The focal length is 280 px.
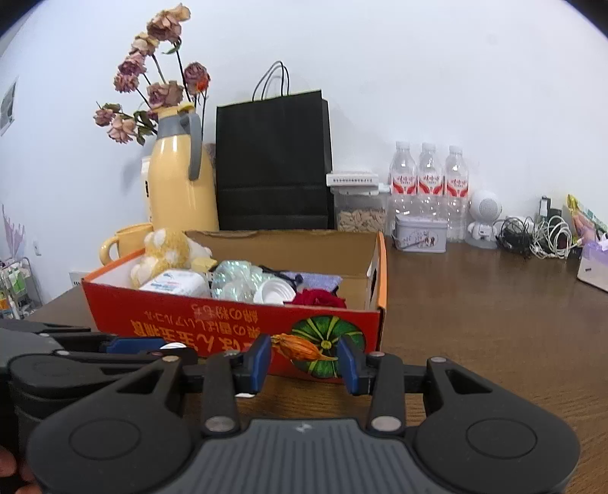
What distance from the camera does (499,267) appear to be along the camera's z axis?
1.432ft

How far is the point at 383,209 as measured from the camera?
0.534 metres

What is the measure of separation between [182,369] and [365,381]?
0.063 metres

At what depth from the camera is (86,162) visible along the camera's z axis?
0.787 meters

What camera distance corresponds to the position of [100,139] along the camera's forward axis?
29.23 inches

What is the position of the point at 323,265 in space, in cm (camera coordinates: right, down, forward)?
(2.8, -1.3, 42.0)

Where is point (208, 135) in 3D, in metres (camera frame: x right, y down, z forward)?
(-0.262, -0.377, 0.669)

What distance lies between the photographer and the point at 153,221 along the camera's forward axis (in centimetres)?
51.0

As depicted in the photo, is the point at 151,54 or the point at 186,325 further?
the point at 151,54

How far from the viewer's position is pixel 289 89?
1.928ft

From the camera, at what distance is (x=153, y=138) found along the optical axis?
0.704 meters

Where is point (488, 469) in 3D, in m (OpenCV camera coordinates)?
(0.035, 0.037, 0.035)

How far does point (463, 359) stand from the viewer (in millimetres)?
226

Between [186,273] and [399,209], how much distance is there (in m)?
0.471

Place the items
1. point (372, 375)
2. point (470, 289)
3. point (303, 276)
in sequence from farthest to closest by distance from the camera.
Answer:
1. point (470, 289)
2. point (303, 276)
3. point (372, 375)

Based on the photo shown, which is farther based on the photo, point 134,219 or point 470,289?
point 134,219

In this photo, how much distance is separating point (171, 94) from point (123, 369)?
586mm

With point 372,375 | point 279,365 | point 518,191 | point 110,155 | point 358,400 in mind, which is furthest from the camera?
point 110,155

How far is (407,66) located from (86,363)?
756 millimetres

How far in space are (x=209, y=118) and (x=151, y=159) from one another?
0.893 ft

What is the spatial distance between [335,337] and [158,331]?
0.552 ft

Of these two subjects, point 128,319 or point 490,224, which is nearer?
point 128,319

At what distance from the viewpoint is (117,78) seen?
17.74 inches
